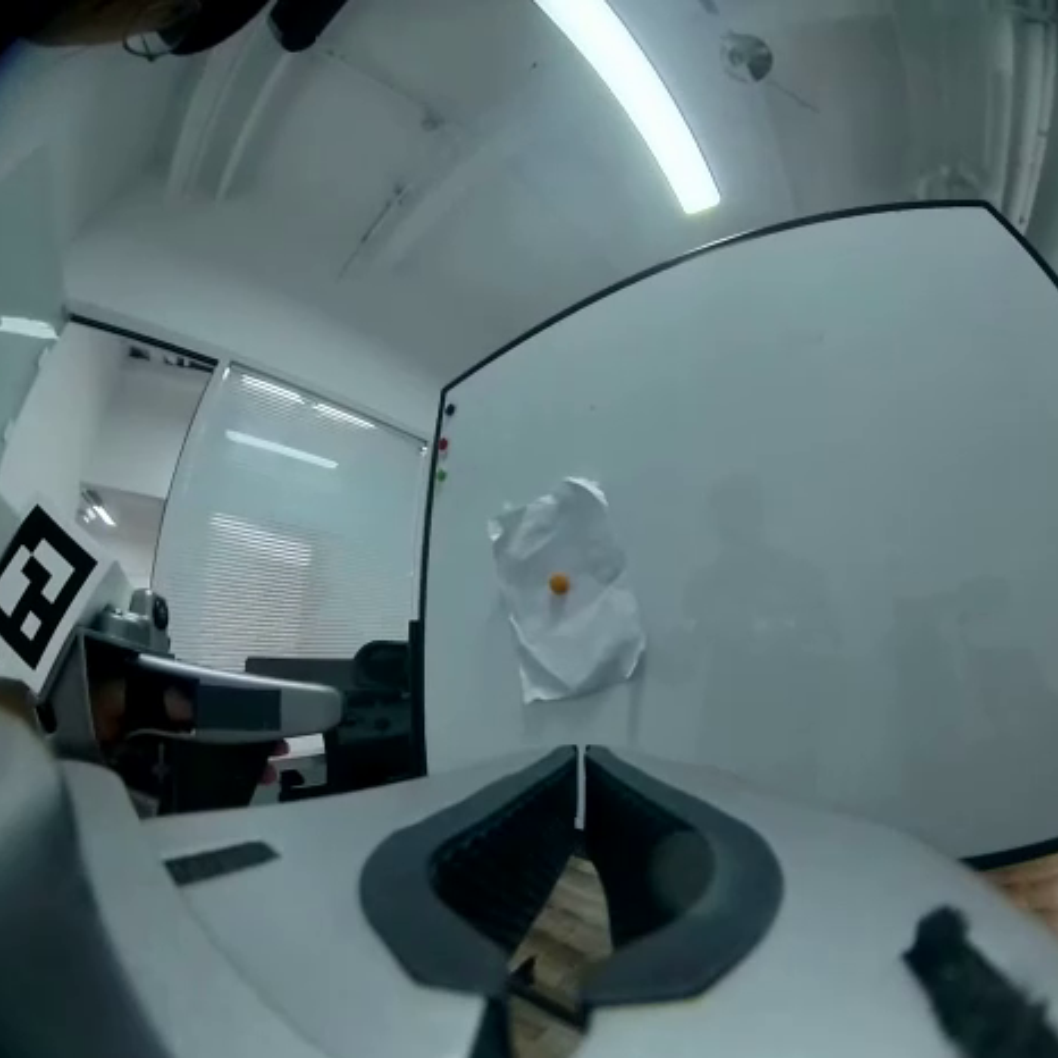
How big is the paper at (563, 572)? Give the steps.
Actual span: about 28.9 cm
Edges: (547, 495), (588, 691)
Apparent span = sqrt((588 - 547)^2 + (691 - 495)^2) = 200 px
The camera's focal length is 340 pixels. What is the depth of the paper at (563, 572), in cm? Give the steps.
Depth = focal length * actual span / apparent span = 340 * 28.9 / 200 = 49.1 cm
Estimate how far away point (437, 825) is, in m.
0.058
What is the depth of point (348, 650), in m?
1.560
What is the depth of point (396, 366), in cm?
192.9
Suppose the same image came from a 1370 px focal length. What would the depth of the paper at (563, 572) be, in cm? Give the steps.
Depth = focal length * actual span / apparent span = 1370 * 28.9 / 200 = 198.0 cm
